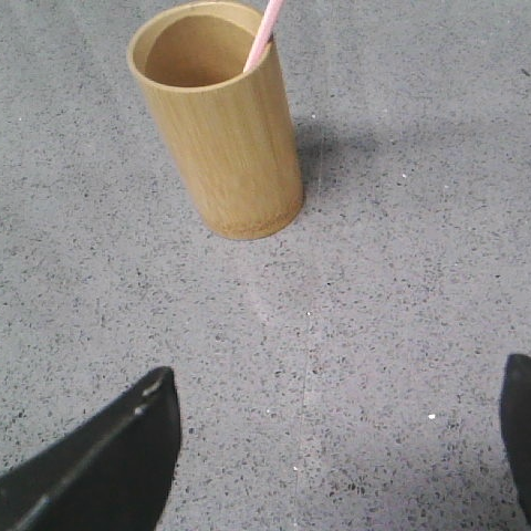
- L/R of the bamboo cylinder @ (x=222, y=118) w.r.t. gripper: left
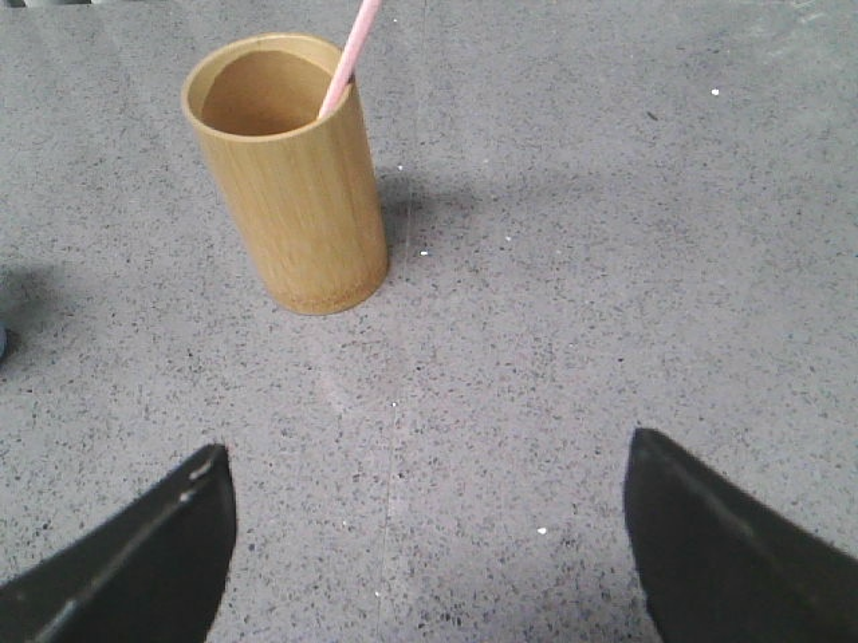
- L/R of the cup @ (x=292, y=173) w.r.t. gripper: left
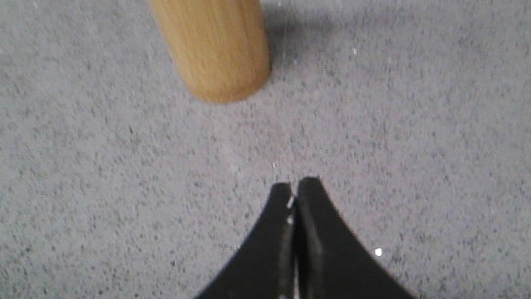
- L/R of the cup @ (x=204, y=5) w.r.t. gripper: left
